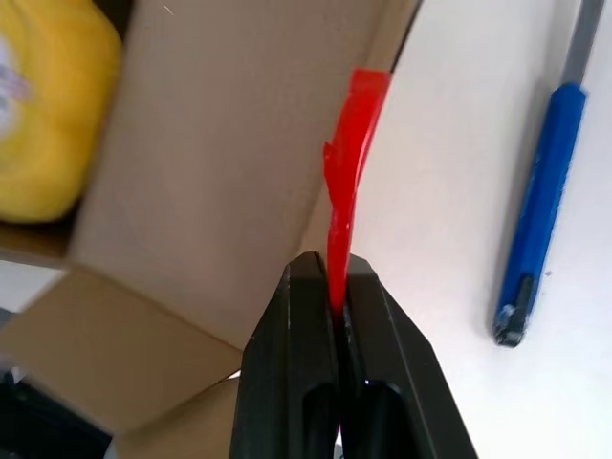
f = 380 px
The point at [346, 50] appears at a camera distance of 0.149 m.
By my estimate, the point at [515, 363] is 0.193 m from the camera.
The z-distance from the camera to the point at [450, 209] is 0.191 m.
Along the camera's viewing axis, the point at [586, 300] is 0.186 m out.
Comparing how far the point at [279, 288] and the point at [538, 69] are from the camera, the farther is the point at [538, 69].
